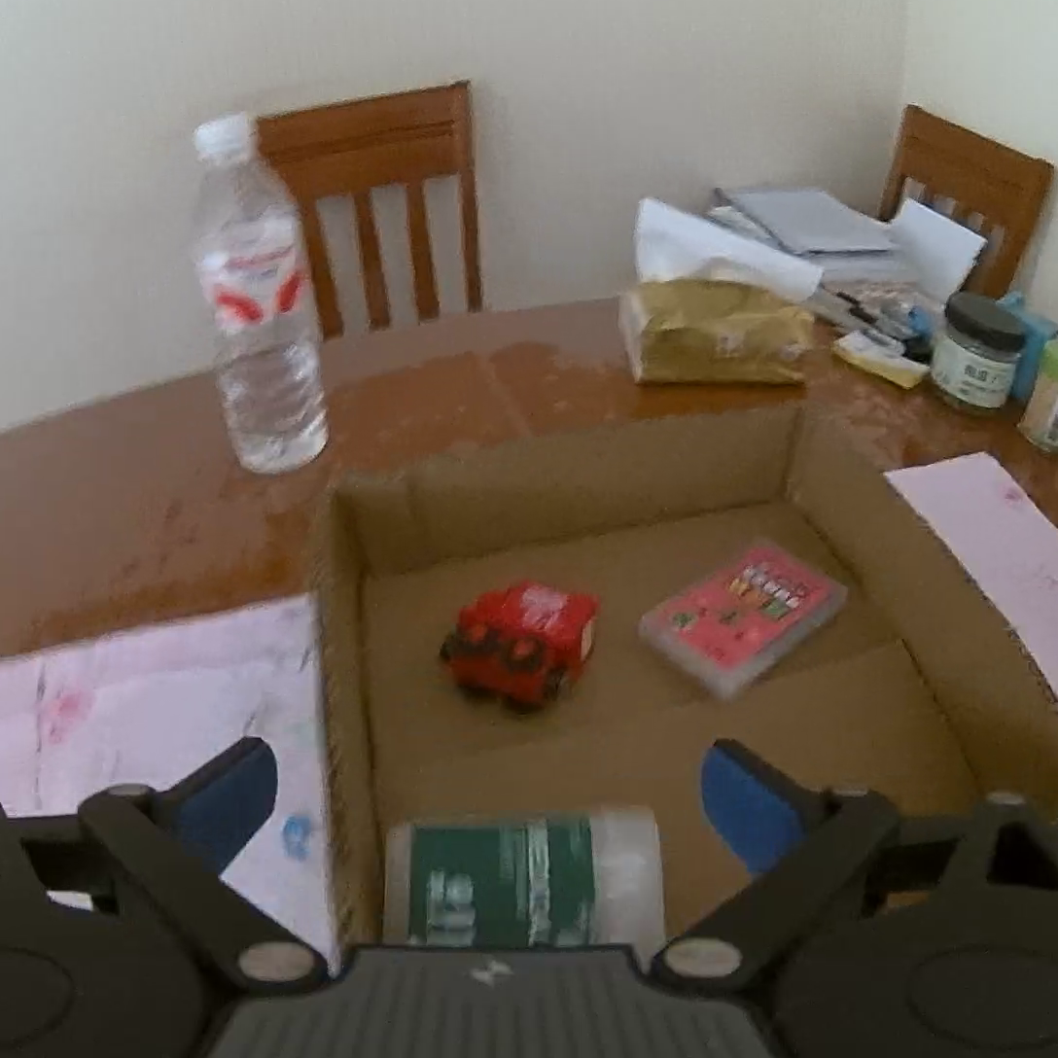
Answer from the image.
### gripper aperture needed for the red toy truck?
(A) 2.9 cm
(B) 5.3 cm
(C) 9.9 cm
B

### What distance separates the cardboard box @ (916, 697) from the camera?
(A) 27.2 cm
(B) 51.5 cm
A

